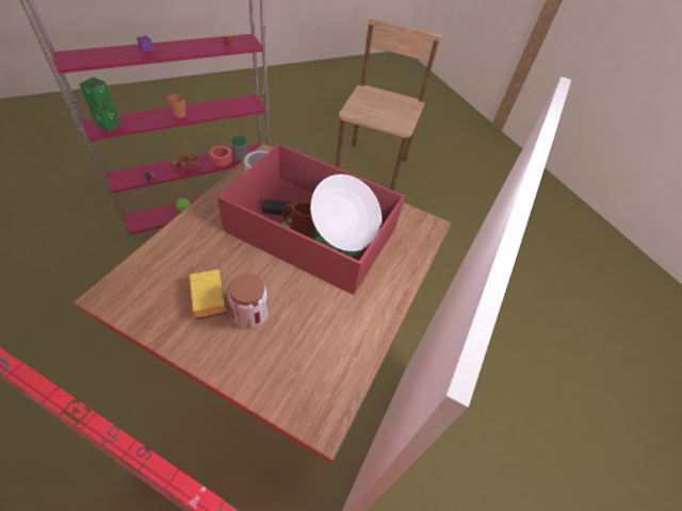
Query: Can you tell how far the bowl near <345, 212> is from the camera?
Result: 39.7 inches.
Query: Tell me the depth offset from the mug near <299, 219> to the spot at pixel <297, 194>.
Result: 7.7 inches.
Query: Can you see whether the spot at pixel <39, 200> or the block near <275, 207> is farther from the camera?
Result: The spot at pixel <39, 200>.
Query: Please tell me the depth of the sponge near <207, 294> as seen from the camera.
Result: 34.5 inches.
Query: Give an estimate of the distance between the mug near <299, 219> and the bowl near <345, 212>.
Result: 4.8 inches.
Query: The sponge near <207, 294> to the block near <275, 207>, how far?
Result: 12.7 inches.
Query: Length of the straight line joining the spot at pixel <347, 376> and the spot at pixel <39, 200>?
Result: 91.7 inches.
